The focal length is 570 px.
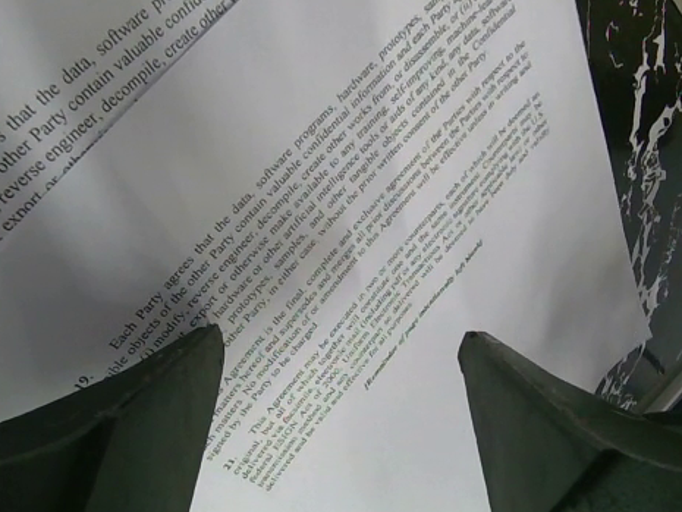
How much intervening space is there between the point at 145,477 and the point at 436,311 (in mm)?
134

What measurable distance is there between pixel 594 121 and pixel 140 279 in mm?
194

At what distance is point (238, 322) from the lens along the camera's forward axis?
0.514 feet

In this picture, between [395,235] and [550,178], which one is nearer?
[395,235]

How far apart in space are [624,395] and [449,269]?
0.780ft

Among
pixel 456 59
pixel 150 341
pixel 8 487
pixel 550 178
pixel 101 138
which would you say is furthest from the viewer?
pixel 550 178

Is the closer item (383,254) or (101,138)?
(101,138)

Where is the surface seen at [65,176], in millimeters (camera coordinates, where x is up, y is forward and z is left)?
(16, 117, 56)

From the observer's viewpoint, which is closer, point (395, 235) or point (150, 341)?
point (150, 341)

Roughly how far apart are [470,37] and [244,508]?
0.539ft

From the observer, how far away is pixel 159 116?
0.124 meters

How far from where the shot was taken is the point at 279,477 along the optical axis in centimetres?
18.7

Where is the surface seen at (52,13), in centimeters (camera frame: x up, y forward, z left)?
(4.5, 10.6, 5.3)

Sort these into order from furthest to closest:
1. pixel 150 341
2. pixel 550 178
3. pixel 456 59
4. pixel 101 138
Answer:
1. pixel 550 178
2. pixel 456 59
3. pixel 150 341
4. pixel 101 138

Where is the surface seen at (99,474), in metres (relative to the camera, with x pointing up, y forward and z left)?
(-0.031, 0.080, 0.034)

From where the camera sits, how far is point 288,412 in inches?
7.11

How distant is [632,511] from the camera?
63 mm

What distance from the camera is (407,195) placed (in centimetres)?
18.1

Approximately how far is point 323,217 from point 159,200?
49 mm

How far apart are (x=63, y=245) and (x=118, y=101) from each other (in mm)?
32

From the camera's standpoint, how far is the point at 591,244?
0.272 metres

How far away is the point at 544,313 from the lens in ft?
0.873

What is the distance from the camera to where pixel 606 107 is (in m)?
0.239
